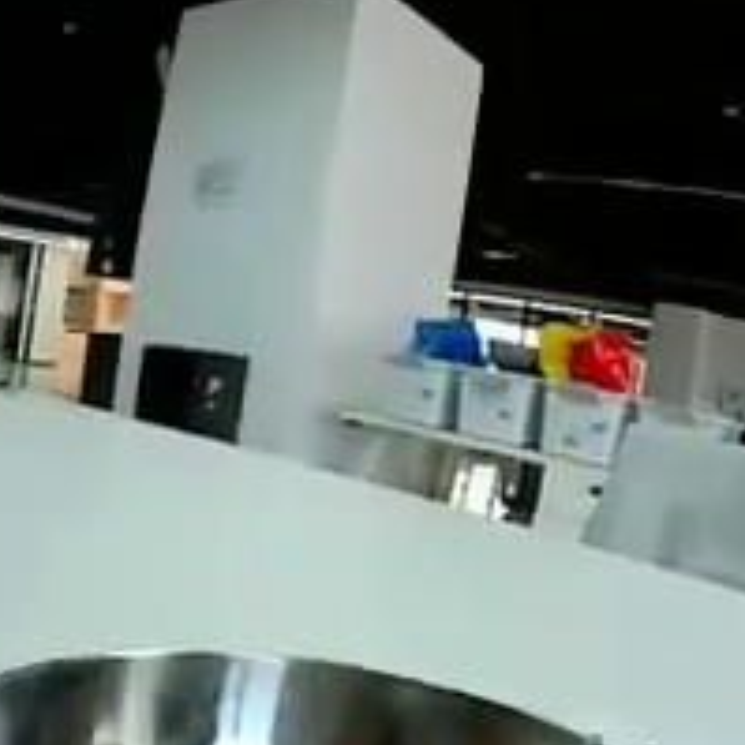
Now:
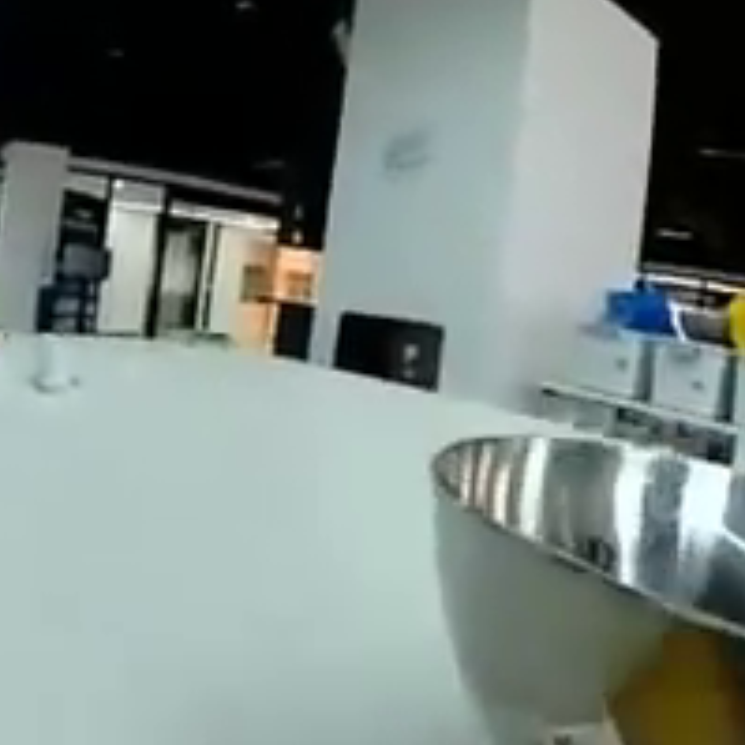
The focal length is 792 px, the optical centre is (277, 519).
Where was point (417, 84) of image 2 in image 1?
[233, 112]
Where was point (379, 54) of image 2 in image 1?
[196, 82]
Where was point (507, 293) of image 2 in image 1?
[314, 322]
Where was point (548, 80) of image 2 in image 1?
[365, 108]
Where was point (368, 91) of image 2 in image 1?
[184, 119]
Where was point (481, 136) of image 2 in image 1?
[293, 165]
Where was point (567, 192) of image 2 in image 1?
[379, 221]
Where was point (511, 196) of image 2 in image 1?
[320, 226]
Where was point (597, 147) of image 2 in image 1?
[413, 175]
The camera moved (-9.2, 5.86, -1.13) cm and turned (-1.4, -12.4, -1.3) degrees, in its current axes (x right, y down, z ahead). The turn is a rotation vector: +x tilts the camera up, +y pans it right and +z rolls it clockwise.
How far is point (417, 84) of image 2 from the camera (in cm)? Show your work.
In image 1: (233, 112)
Lens distortion: too large to triangulate
Depth by eye ≈ 299.9 cm
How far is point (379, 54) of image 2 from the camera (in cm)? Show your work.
In image 1: (196, 82)
Lens distortion: too large to triangulate
Depth by eye ≈ 315.0 cm
